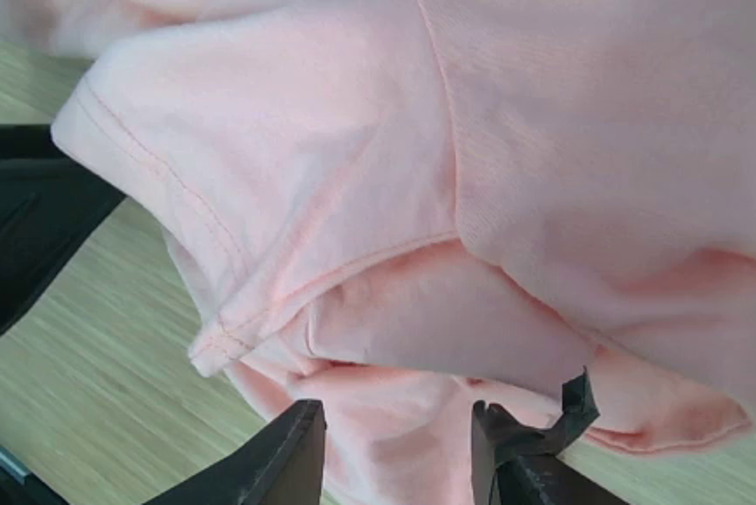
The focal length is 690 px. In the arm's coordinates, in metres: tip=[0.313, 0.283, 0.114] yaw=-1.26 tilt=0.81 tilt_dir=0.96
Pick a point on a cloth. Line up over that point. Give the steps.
Cloth: at (453, 161)
Going straight down, the gripper lands at: (555, 327)
Gap right in the picture ≈ 0.004 m
Gap up in the picture ≈ 0.054 m
Picture right, in the arm's axes = (cos(yaw), sin(yaw)) = (cos(-1.26), sin(-1.26)) = (0.306, -0.952)
Picture up, in the arm's axes = (-sin(yaw), cos(yaw)) = (0.952, 0.306)
Move = gap right × picture right + gap up × picture up = 0.004 × (0.306, -0.952) + 0.054 × (0.952, 0.306) = (0.053, 0.013) m
Target = tip + move = (0.313, 0.283) + (0.053, 0.013) = (0.366, 0.296) m
Length of the move = √(0.053² + 0.013²) = 0.055 m
Already lined up (within 0.02 m)? 0.055 ≥ 0.02, so no
